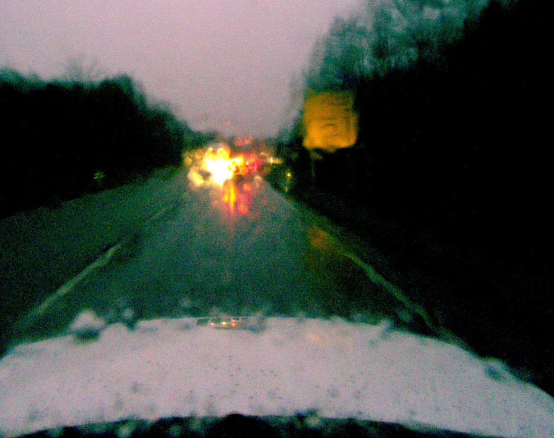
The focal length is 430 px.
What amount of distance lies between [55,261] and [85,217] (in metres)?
4.73

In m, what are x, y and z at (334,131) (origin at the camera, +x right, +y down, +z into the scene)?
(2.60, -3.95, 19.72)

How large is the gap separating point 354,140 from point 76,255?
1537 centimetres

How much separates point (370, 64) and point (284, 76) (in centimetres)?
381

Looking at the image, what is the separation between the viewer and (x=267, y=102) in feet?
64.0

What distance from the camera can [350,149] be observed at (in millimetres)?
19870

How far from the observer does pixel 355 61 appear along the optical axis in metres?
19.1

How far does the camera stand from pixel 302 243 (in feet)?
66.7

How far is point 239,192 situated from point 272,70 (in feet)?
37.0

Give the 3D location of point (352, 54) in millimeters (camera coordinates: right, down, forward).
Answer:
(3425, -7292, 19028)

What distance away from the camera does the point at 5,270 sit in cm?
575

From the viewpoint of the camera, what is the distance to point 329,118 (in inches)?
771

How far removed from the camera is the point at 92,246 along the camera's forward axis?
7270 mm

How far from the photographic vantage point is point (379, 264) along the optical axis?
656cm

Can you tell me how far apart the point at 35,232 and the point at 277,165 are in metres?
12.5

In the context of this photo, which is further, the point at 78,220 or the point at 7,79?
the point at 7,79

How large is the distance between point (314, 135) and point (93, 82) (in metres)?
23.2

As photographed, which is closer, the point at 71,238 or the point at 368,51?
the point at 71,238

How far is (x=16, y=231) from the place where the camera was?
336 inches

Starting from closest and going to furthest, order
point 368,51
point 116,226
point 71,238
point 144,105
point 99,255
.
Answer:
1. point 99,255
2. point 71,238
3. point 116,226
4. point 368,51
5. point 144,105

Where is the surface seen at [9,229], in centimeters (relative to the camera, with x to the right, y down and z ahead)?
(-562, 25, 867)

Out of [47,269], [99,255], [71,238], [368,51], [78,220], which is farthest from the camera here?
[368,51]

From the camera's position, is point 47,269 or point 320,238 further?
point 320,238
